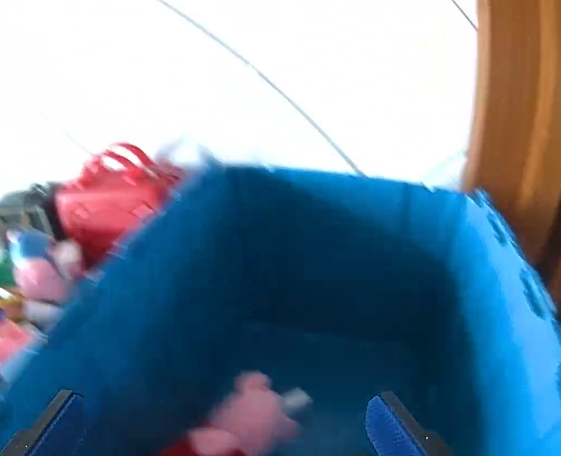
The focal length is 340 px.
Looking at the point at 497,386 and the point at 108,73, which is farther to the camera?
the point at 108,73

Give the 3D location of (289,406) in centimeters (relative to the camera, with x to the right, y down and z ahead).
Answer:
(1.7, 22.7, 39.6)

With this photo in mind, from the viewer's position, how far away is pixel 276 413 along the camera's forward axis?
314 millimetres

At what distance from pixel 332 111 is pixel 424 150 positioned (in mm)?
202

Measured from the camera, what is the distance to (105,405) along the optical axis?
22.8 cm

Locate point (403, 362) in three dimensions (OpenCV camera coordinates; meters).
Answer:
(0.209, 0.208, 0.502)

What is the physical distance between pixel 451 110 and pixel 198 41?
0.511m

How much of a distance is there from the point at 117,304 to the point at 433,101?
64.8 centimetres

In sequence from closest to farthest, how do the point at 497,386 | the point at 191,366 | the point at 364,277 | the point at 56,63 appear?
the point at 497,386 < the point at 191,366 < the point at 364,277 < the point at 56,63

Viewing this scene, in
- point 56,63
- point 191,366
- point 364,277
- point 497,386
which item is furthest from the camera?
point 56,63

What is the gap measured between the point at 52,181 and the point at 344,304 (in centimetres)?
82.3

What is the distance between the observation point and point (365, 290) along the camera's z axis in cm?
50.8

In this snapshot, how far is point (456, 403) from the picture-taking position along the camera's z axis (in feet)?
1.071

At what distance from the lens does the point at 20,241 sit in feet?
1.833

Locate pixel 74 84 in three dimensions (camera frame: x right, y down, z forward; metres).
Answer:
(-0.463, -0.371, 0.657)

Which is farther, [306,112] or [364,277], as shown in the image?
[306,112]

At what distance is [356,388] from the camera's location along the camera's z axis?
460mm

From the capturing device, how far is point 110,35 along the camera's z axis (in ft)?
1.960

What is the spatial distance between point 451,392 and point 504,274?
164mm

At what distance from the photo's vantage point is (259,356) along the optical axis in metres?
0.513

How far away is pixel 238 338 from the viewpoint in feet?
1.755

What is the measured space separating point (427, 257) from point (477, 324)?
0.147 metres

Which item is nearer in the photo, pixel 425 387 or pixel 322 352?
pixel 425 387
